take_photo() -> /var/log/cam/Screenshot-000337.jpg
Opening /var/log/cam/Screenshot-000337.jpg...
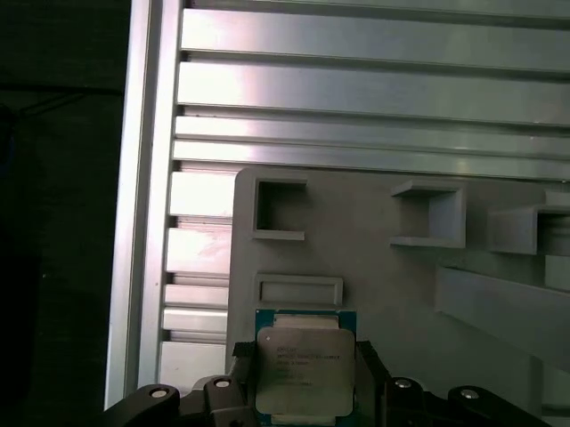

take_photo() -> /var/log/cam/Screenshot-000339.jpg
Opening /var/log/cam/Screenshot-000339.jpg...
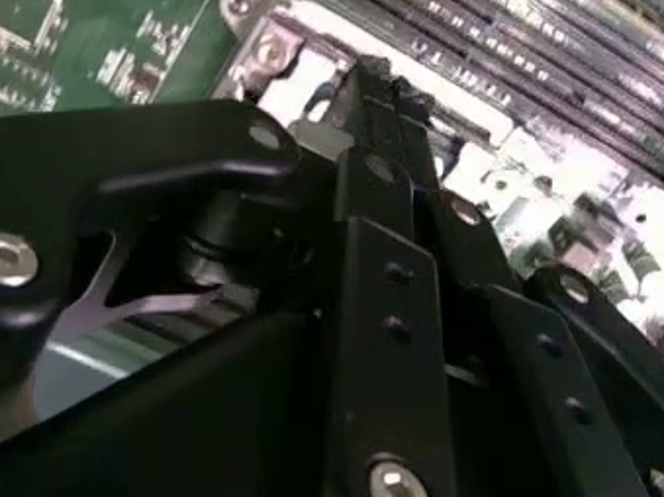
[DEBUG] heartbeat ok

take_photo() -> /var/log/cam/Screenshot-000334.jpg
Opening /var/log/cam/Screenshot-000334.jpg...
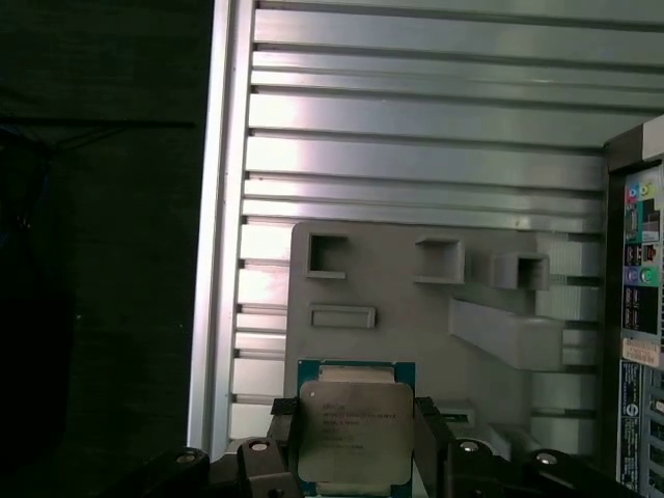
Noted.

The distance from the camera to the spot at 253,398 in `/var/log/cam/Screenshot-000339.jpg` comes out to 7.7 centimeters.
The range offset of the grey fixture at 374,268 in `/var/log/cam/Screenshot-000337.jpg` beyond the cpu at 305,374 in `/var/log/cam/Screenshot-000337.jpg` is 9.1 centimeters.
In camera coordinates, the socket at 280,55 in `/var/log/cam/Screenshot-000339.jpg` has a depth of 18.3 centimeters.
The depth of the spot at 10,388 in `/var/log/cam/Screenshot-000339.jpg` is 7.4 centimeters.
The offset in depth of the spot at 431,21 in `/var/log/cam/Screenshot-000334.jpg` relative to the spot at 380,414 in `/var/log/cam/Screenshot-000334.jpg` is 22.5 centimeters.
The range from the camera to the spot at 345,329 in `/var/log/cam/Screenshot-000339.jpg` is 8.0 centimeters.
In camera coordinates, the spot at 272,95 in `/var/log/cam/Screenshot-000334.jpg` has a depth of 37.7 centimeters.
